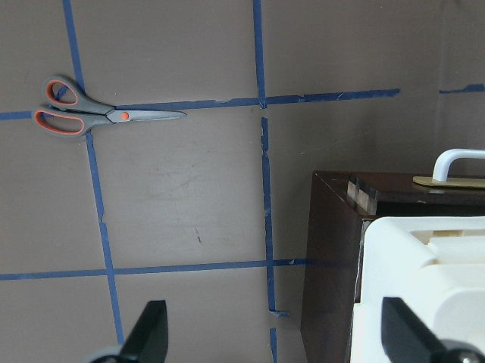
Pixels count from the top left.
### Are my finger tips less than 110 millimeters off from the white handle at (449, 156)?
No

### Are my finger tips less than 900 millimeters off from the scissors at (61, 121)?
Yes

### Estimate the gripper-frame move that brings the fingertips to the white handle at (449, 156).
Right by 179 millimeters, up by 64 millimeters, forward by 174 millimeters

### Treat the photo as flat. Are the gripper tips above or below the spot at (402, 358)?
Above

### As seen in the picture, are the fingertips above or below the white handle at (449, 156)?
Below

